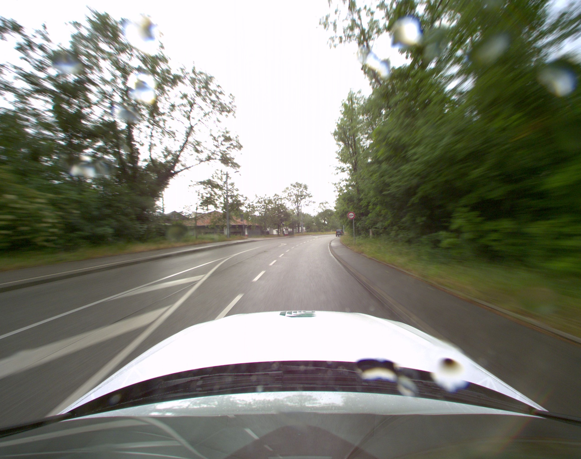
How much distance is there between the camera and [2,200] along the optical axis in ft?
27.0

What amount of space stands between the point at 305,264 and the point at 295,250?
22.3 feet

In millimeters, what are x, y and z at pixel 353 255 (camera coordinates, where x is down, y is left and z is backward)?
(1407, -3144, -11517)

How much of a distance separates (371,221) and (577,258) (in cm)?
1363

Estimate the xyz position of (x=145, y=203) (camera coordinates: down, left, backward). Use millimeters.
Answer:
(-1870, 11252, -16371)

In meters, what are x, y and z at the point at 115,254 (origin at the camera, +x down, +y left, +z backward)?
(1.44, 9.80, -11.86)

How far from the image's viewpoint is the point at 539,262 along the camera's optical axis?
397 cm

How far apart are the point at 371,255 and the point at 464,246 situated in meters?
4.31

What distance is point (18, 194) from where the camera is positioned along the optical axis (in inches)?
343

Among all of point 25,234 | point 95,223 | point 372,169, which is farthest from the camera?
point 95,223

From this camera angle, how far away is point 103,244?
42.1 feet

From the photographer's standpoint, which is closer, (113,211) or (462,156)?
(462,156)

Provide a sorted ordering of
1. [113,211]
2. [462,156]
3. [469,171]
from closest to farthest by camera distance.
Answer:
[462,156]
[469,171]
[113,211]

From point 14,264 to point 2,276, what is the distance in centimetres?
188

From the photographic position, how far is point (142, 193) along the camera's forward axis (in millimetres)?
17850

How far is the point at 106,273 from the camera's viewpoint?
751 centimetres

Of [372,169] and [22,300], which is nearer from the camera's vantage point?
[22,300]

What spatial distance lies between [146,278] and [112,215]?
31.0ft

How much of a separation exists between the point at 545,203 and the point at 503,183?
1.71 meters

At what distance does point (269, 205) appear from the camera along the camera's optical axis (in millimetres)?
40839

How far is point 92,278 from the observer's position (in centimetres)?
688

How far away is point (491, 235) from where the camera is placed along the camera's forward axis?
5.57m
